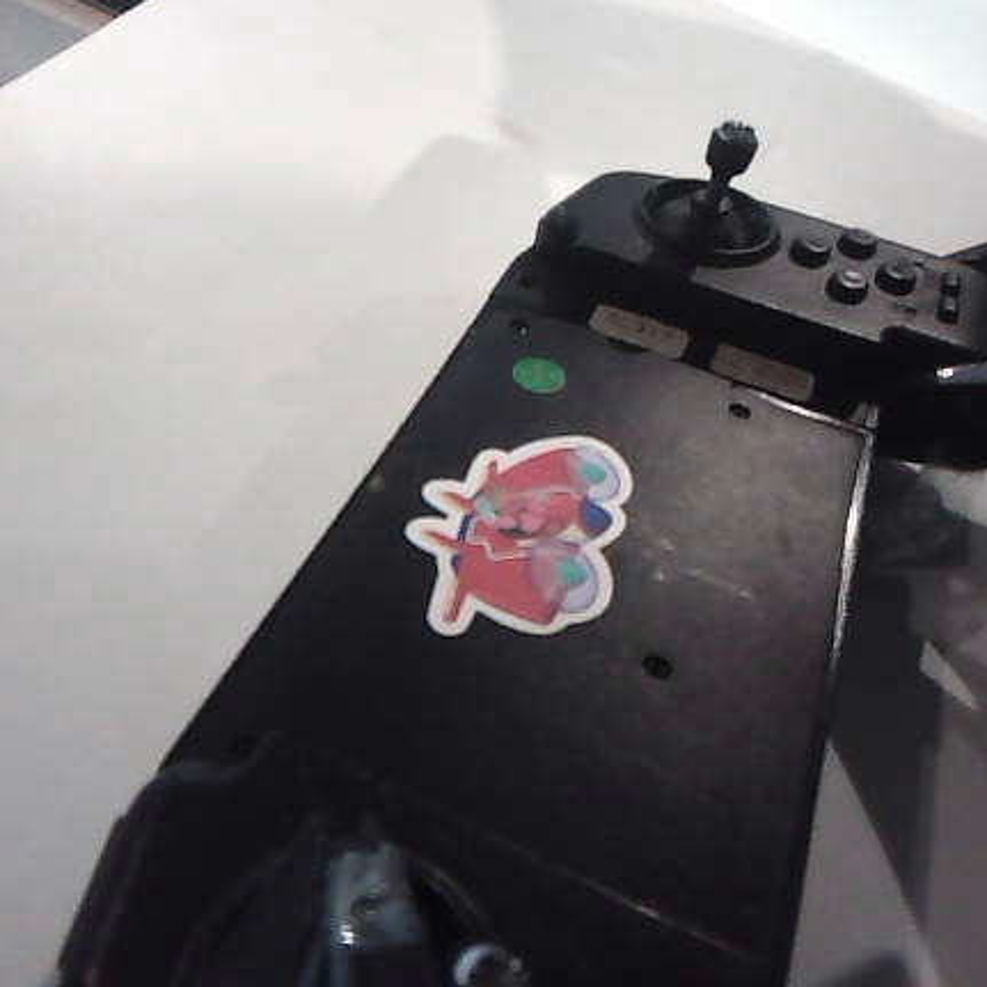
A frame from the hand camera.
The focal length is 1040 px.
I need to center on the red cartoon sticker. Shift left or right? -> For the red cartoon sticker, it's right.
